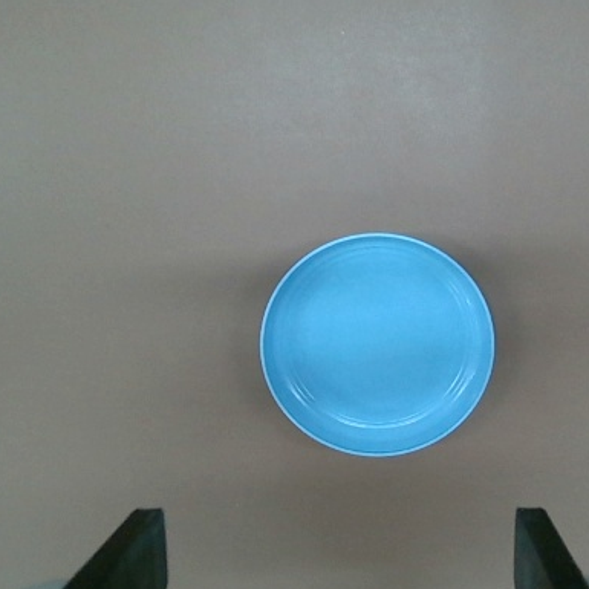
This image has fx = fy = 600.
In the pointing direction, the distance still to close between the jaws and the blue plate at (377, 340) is 13.9 inches.
